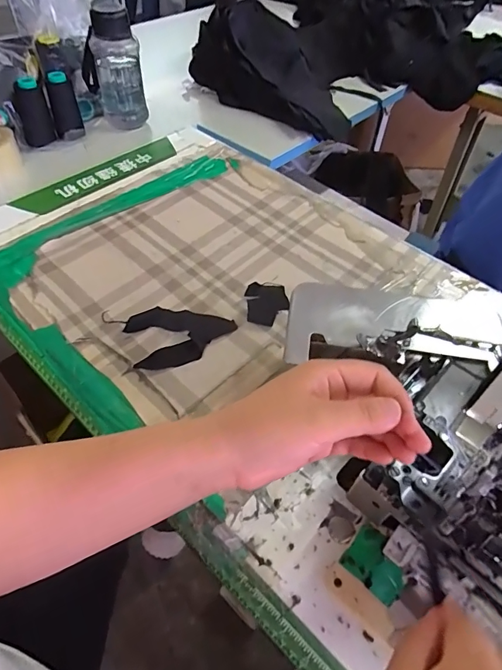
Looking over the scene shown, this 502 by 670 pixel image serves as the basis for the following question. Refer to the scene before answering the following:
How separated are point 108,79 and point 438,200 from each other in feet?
4.680

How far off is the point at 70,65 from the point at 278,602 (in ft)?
3.494

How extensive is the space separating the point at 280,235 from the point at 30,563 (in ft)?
1.725

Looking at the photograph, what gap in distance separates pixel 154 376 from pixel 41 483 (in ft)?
0.736

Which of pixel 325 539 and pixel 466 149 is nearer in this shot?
pixel 325 539

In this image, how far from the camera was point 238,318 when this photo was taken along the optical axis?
55.2 cm

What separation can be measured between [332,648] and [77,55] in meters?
1.124

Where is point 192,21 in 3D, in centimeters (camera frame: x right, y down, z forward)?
(-17.9, -96.0, 131.1)

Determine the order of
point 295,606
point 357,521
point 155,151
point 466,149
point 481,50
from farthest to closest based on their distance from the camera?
point 466,149
point 481,50
point 155,151
point 357,521
point 295,606

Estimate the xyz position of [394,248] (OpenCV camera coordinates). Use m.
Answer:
(0.221, -0.134, 0.658)

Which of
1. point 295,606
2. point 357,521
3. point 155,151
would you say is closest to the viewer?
point 295,606

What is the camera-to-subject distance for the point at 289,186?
76.4 centimetres

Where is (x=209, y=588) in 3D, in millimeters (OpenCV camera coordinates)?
(-99, 608, 1027)

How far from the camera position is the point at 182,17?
53.27 inches

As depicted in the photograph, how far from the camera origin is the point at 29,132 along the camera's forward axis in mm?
794

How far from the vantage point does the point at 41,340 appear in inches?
20.60

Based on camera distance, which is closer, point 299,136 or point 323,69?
point 299,136

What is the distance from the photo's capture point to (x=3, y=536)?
0.272m

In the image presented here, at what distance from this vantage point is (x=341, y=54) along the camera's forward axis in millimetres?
1183

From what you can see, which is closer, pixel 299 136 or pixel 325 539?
pixel 325 539

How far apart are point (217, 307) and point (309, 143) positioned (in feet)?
1.727

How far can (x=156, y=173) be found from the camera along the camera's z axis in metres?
0.775

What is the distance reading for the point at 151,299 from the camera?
22.36 inches
